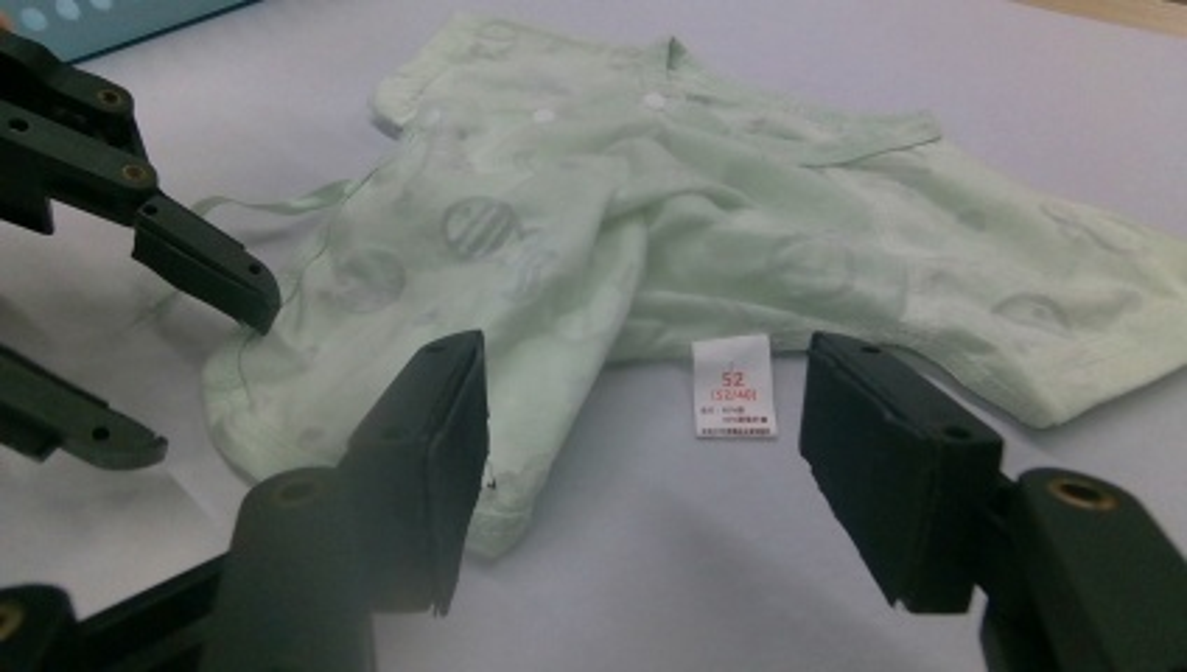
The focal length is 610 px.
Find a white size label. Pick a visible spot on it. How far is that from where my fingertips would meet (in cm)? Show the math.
Where the fingertips would meet: at (640, 370), depth ≈ 11.2 cm
White size label: at (732, 385), depth ≈ 15.4 cm
Forward = object depth − fingertip depth = 15.4 − 11.2 = 4.2 cm
Right of the fingertips ≈ 2.7 cm
Down from the fingertips ≈ 0.6 cm
Distance = √(forward² + right² + down²) = √(4.2² + 2.7² + 0.6²) = 5.0 cm
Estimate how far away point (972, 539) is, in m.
0.069
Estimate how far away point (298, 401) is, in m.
0.160
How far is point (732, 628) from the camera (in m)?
0.120
